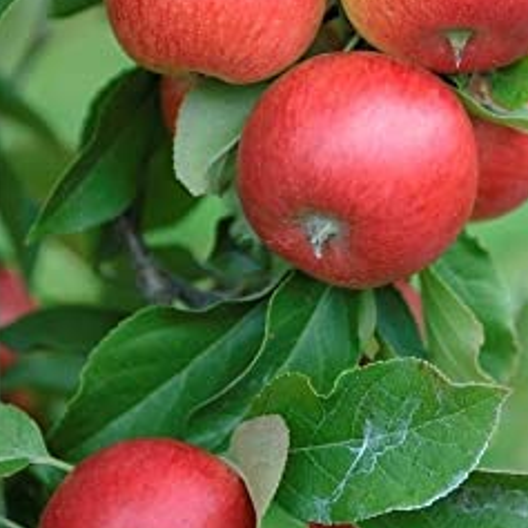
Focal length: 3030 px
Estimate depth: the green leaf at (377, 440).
It's roughly 91.5 cm from the lens.
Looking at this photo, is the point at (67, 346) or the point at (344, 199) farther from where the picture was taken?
I think the point at (67, 346).
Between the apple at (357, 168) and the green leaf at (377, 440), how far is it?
Roughly 8.3 cm in a straight line.
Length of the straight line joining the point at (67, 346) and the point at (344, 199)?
About 22.8 cm apart.
